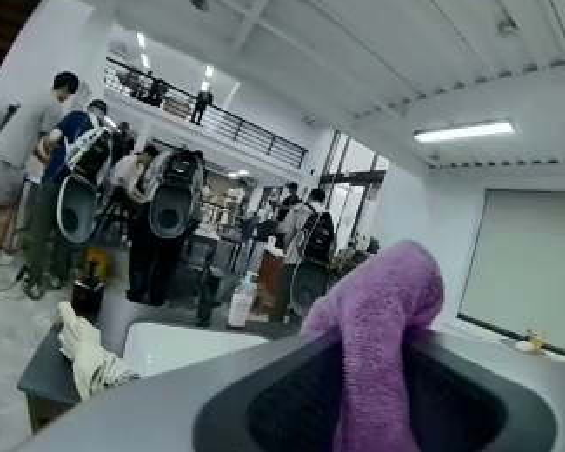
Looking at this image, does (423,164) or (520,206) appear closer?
(520,206)

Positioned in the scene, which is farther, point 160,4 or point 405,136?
point 405,136

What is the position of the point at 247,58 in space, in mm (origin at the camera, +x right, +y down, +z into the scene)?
(-503, -1958, 2850)

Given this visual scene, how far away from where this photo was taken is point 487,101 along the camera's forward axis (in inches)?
69.10

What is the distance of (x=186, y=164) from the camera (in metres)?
2.31

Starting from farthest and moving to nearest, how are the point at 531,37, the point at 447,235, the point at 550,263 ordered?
the point at 447,235 > the point at 550,263 > the point at 531,37

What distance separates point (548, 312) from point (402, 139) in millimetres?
3295

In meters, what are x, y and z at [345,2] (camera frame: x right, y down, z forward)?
(0.381, -1.748, 1.611)

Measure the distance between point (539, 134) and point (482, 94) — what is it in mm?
1091

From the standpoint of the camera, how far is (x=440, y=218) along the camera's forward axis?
154.52 inches

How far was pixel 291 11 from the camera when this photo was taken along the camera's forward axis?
1935 mm

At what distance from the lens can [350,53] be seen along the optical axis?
221.2cm

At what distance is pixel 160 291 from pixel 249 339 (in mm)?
1971

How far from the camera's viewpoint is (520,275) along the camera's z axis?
2668mm

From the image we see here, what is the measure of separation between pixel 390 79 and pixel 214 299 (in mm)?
2657

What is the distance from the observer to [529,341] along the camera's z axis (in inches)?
79.59

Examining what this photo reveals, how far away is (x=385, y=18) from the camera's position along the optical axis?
159.5 cm

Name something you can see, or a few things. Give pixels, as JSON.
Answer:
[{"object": "cloth", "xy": [383, 405]}]
